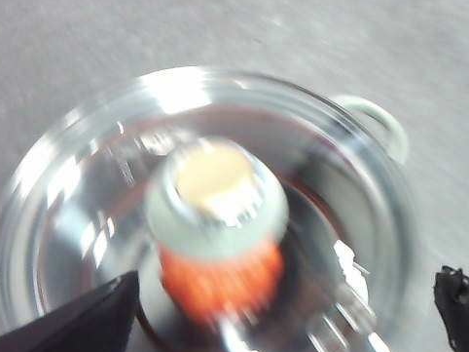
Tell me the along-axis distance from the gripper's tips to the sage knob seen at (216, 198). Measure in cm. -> 8.4cm
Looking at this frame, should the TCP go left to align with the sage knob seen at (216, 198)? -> yes
